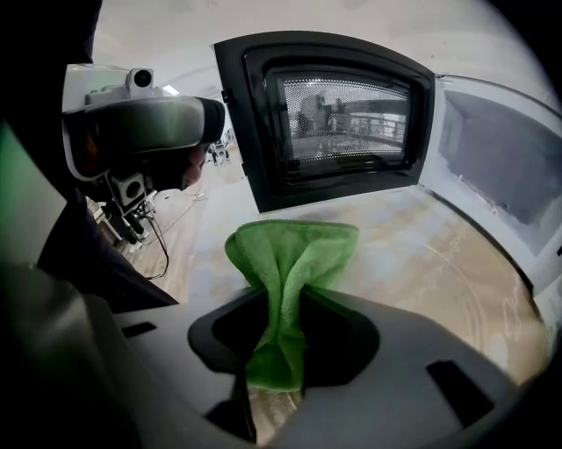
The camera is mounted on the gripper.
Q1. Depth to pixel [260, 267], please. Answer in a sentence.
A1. I'd estimate 0.103 m.

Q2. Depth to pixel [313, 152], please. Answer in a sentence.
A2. I'd estimate 0.178 m.

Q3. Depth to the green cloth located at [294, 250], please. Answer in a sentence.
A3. I'd estimate 0.108 m.

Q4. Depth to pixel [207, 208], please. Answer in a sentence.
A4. I'd estimate 0.299 m.

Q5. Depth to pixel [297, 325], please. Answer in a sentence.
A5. I'd estimate 0.091 m.

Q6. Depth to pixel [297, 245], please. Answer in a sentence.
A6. I'd estimate 0.109 m.

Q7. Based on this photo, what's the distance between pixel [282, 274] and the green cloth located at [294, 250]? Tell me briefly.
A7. Approximately 0.022 m.

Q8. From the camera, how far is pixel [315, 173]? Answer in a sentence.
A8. It's about 0.193 m away.

